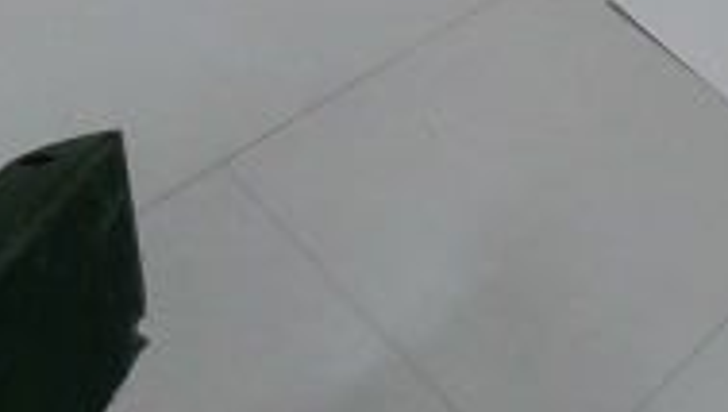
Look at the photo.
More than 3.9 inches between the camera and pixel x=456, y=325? Yes.
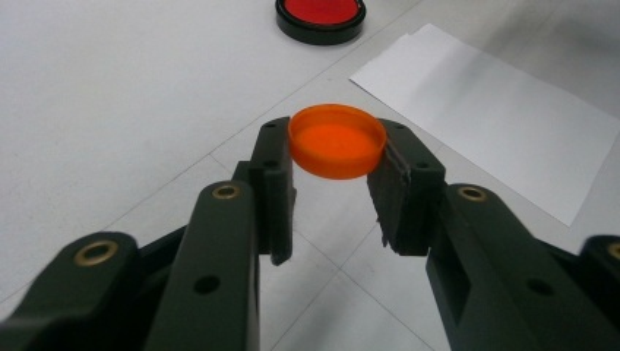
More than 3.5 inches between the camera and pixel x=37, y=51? Yes.
